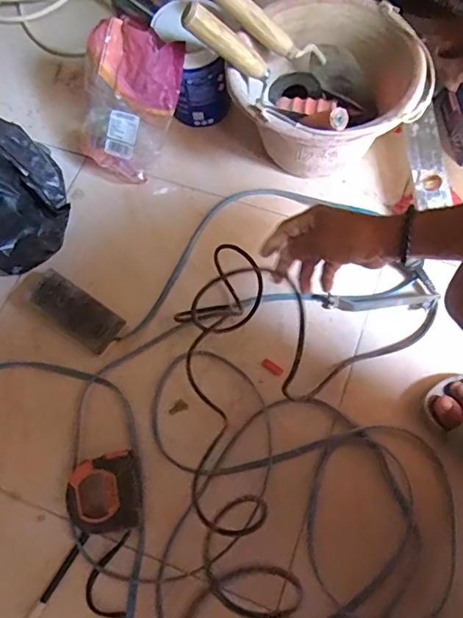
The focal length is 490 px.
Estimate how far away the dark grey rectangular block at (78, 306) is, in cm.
67.5
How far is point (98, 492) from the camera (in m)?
0.566
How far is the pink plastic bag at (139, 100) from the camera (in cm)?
71.6
